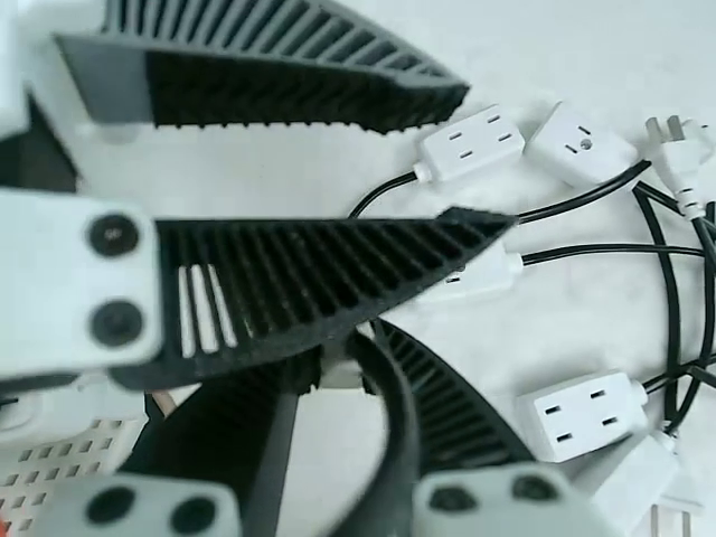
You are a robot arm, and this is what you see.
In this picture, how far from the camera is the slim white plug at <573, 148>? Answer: 26 centimeters
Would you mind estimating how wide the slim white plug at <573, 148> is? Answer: 4 centimeters
